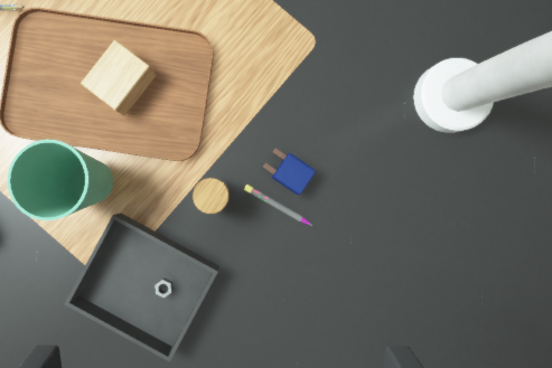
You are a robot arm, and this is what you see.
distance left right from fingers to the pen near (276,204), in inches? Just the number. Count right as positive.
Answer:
2.2
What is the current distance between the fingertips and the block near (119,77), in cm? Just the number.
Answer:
36.3
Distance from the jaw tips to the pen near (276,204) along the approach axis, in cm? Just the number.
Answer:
31.3
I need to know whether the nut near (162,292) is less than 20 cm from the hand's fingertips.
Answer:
No
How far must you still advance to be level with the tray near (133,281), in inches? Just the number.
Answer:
11.5
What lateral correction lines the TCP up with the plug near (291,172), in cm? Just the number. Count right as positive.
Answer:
7.3
